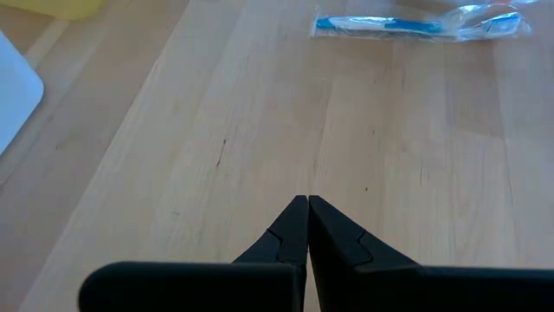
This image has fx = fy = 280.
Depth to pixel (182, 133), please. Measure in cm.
20
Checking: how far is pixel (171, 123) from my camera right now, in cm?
20
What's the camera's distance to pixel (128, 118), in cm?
20
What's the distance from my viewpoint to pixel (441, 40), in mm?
259
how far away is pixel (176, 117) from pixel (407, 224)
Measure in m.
0.17
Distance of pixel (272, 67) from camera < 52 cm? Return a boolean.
True
